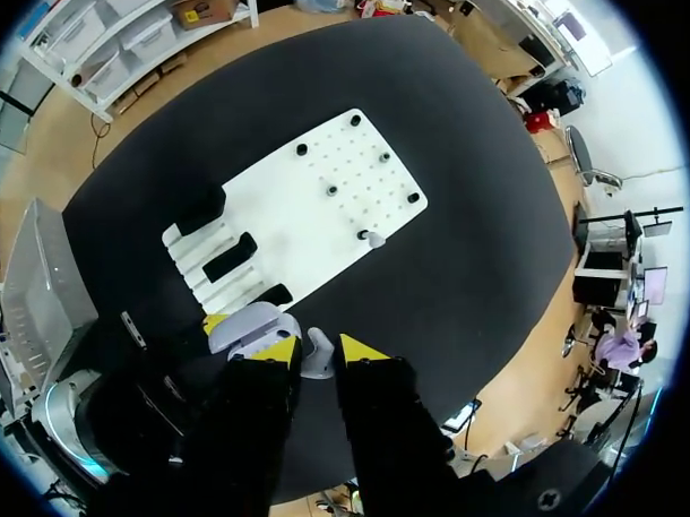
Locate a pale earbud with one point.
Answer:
(316, 356)

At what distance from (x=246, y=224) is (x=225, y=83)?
0.22 m

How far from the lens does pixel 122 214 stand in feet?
0.70

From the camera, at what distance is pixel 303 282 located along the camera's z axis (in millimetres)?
258

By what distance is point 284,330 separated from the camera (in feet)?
0.43

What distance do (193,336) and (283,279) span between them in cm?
13.2

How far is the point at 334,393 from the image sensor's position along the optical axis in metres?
0.27

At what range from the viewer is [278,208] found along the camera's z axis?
0.25 m

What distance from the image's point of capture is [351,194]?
0.27 metres

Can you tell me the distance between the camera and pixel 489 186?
0.32 m

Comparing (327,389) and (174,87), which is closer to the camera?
(327,389)

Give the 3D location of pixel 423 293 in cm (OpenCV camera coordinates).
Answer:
(10.1, 4.5, 29.3)

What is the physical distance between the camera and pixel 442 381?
0.30m

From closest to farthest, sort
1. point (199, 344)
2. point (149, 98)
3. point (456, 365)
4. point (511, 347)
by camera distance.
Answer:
point (199, 344) → point (456, 365) → point (511, 347) → point (149, 98)

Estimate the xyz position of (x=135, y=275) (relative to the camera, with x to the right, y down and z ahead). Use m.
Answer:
(-0.269, 0.025, 0.220)

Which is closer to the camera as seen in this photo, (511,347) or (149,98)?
(511,347)

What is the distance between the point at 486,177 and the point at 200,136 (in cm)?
41.7

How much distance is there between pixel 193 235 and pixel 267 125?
0.16 metres
